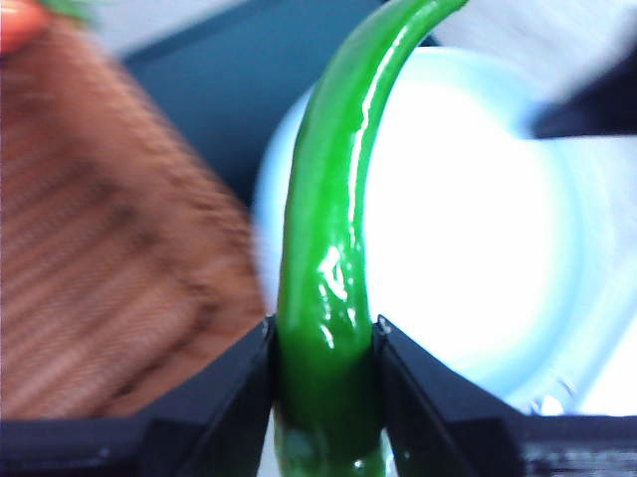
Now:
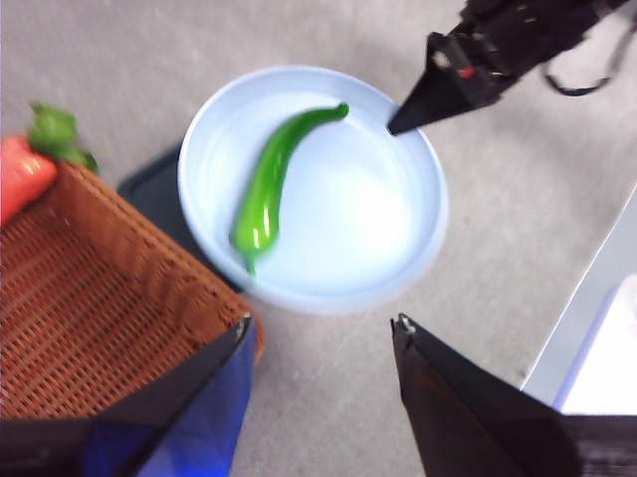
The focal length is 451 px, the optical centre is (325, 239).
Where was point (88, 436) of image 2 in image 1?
on the gripper
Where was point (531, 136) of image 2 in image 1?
hidden
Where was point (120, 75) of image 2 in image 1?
out of view
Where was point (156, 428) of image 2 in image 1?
on the gripper
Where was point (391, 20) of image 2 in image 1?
out of view
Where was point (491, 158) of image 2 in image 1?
hidden
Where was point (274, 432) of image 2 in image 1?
hidden
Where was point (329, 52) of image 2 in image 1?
out of view
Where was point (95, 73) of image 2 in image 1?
out of view
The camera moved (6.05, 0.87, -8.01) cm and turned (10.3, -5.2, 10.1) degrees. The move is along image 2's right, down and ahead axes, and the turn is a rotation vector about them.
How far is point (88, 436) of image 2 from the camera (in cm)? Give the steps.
Same point in image 1: it moves with the camera, so can't triangulate
Estimated depth ≈ 5.4 cm
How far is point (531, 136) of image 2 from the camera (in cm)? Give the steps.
Same point in image 1: hidden, so can't triangulate
Estimated depth ≈ 56.4 cm
